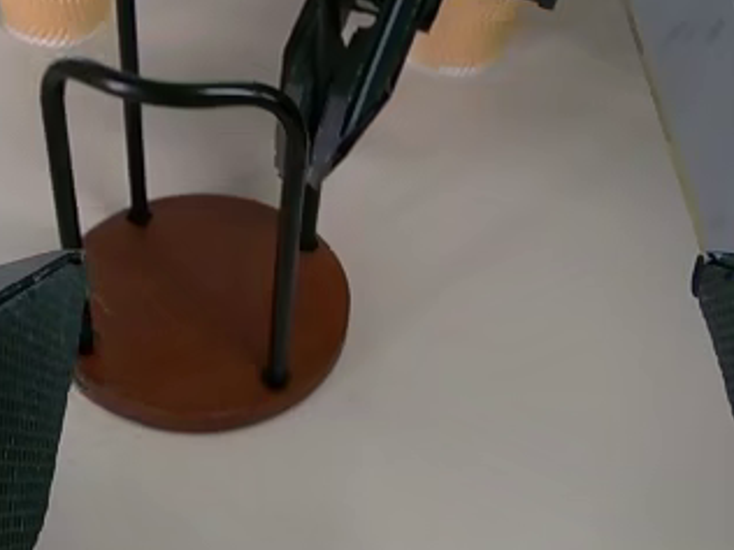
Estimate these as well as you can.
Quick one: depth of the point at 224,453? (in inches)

11.2

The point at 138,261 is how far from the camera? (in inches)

12.4

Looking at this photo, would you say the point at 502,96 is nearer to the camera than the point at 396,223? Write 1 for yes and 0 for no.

0

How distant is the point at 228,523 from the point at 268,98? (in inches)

5.2

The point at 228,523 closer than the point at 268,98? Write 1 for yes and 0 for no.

0

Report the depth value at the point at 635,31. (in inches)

19.2

